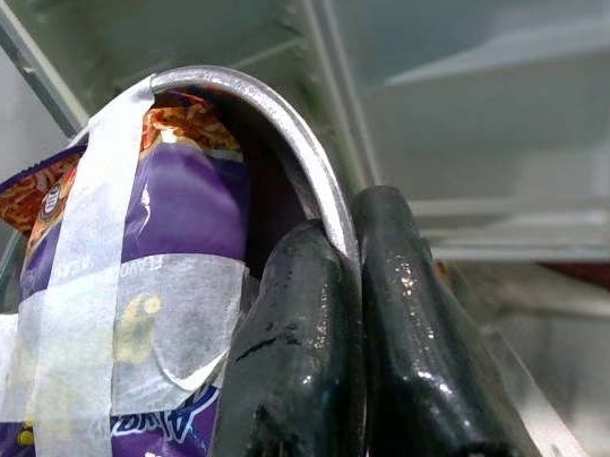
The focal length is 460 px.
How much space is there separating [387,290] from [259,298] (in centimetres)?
2.1

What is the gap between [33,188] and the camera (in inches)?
5.83

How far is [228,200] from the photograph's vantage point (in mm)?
115

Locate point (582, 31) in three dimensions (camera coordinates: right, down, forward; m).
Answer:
(0.317, -0.226, 0.507)

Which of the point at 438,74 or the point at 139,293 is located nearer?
the point at 139,293

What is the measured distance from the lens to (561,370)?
2.854 feet

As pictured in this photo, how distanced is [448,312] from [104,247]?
0.279 feet

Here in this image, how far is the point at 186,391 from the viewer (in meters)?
0.095

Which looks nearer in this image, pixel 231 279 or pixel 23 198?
pixel 231 279

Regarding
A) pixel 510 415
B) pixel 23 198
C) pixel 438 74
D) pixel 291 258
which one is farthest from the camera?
pixel 438 74

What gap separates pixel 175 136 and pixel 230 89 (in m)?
0.018

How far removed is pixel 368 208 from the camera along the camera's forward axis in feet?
0.294

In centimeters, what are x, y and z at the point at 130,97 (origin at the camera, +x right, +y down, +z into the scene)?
(-4.9, -3.7, 12.9)

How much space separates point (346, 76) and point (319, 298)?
0.579 meters

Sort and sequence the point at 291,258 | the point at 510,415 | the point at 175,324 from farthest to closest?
the point at 175,324
the point at 291,258
the point at 510,415

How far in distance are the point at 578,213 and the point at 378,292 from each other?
68.9 cm

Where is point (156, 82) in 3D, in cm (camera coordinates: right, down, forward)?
(-4.0, -4.0, 12.3)

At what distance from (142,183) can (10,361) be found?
0.068 meters

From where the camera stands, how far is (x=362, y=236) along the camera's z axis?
0.275 feet

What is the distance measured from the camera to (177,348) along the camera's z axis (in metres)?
0.098

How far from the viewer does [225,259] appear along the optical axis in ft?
0.352

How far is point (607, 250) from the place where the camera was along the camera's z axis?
0.651 metres
